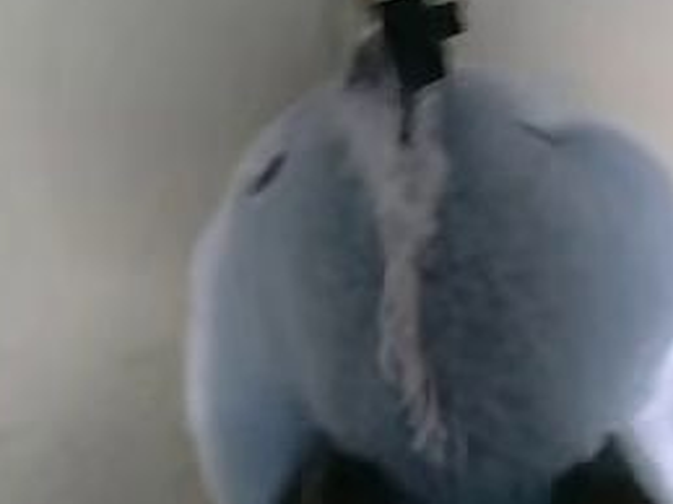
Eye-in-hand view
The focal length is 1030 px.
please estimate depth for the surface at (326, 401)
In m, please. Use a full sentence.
The camera is separated from the surface at (326, 401) by 0.113m.
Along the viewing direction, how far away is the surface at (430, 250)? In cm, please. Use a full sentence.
The z-distance from the camera to the surface at (430, 250) is 11.3cm.
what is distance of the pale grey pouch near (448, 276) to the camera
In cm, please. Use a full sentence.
In this image, the depth of the pale grey pouch near (448, 276) is roughly 11.2cm.
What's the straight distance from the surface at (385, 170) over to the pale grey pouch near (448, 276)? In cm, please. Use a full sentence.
The distance of the surface at (385, 170) from the pale grey pouch near (448, 276) is about 1.4cm.
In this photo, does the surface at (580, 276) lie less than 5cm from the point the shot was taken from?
nope
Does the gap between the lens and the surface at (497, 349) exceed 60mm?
yep
